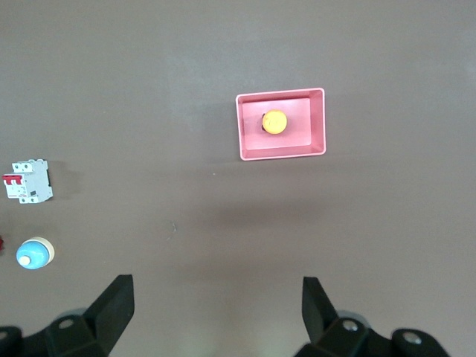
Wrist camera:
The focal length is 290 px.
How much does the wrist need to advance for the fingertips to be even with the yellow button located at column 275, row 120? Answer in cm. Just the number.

31.1

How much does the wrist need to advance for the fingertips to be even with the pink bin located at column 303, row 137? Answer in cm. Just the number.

39.7

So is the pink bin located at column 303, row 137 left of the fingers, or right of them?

right

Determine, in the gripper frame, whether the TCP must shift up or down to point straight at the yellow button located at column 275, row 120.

up

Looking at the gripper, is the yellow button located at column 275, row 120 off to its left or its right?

right

